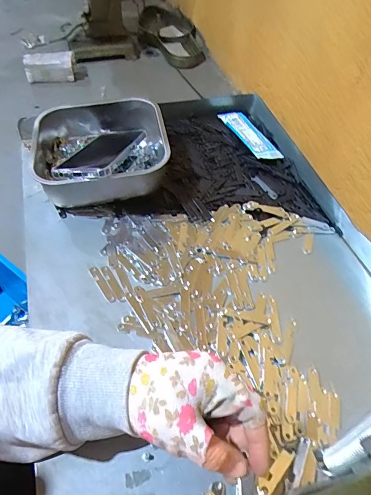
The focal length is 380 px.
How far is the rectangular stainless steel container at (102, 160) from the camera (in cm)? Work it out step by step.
Opposite edges: (31, 153), (170, 153)
True span ≈ 19.7 cm
Apparent span = 170 - 31 = 139 px
Distance = focal length · true span / apparent span = 380 · 19.7 / 139 = 53.9 cm
